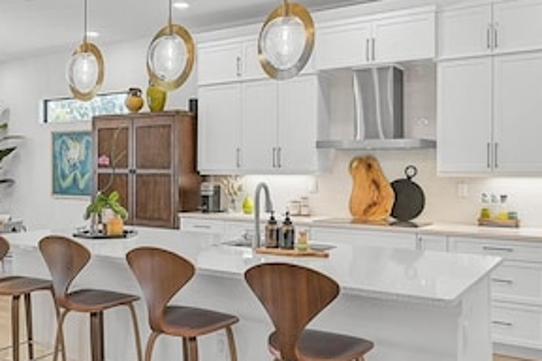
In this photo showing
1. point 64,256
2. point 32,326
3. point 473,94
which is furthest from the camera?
point 473,94

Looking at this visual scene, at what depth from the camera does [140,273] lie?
271cm

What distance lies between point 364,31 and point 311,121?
3.02 ft

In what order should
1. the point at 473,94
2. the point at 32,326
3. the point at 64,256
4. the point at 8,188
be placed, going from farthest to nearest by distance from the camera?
the point at 8,188 > the point at 473,94 > the point at 32,326 > the point at 64,256

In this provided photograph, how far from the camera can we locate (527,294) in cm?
446

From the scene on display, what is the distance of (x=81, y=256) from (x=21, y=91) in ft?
20.4

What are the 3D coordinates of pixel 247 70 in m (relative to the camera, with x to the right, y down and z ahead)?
(-0.24, -1.08, 5.93)

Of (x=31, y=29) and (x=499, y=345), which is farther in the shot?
(x=31, y=29)

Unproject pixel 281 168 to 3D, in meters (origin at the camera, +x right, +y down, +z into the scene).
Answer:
(0.08, -0.12, 5.79)

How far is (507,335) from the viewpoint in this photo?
454 centimetres

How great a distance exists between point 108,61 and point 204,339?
5164 millimetres

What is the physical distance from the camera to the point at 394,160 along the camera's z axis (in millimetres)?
5554

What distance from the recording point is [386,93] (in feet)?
17.3

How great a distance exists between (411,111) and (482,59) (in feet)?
2.62

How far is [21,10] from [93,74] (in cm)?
278

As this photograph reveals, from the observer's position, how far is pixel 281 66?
306 cm

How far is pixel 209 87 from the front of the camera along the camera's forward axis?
243 inches

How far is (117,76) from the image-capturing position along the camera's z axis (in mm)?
7376

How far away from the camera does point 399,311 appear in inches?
105

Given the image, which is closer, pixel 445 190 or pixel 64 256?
pixel 64 256

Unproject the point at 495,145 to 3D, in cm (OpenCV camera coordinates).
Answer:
(169, -27, 480)

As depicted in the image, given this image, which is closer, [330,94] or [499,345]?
[499,345]

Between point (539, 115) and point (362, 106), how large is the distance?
1390mm
